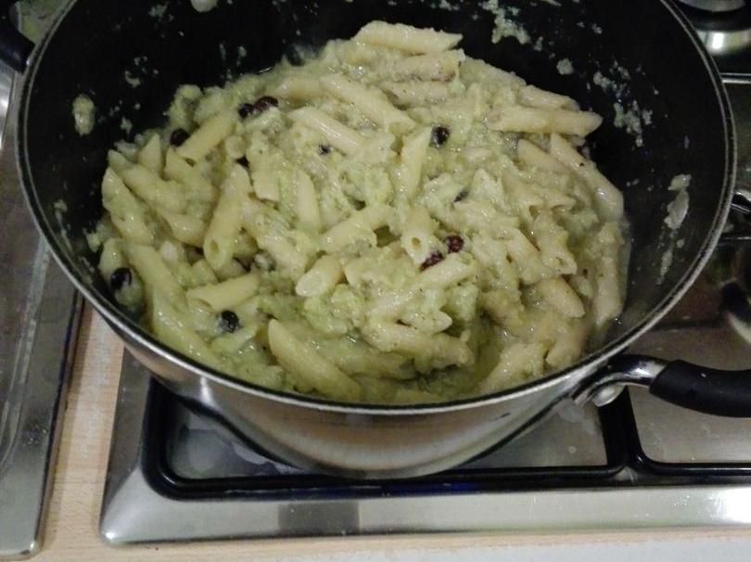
Need depth of the pot body at pixel x=365, y=427 from the camera.
Around 40.7 cm
What's the camera's distance to the cooked food in pot at pixel x=367, y=225?
Around 51.9 cm
In terms of distance to the camera, which is greater: pixel x=725, y=33 or pixel x=328, y=380?
Pixel x=725, y=33
Could you estimate how far pixel x=16, y=342 is from the camera?
Around 51.6 cm
Range to pixel x=627, y=108?
Around 55.3 cm
how far away is the cooked food in pot at pixel x=367, y=225 from the pot body at pixel x=365, y=427
Around 13.5 cm
distance pixel x=328, y=380 and pixel x=725, y=33
Around 31.0 cm
